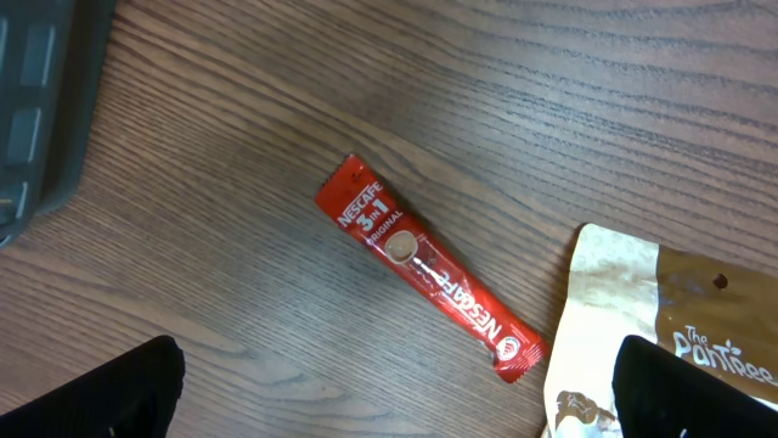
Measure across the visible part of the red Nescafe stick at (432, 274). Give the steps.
Real size ≈ 15.5 cm
Opposite edges: (332, 175), (527, 369)
Apparent size = √((527 − 332)² + (369 − 175)²) = 275 px
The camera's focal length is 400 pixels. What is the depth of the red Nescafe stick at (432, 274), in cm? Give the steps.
Depth = focal length × real size / apparent size = 400 × 15.5 / 275 = 22.5 cm
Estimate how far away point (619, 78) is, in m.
0.19
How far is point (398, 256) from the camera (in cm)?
21.2
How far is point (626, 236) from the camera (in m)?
0.21
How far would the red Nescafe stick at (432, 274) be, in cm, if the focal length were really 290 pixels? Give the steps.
Depth = focal length × real size / apparent size = 290 × 15.5 / 275 = 16.3 cm
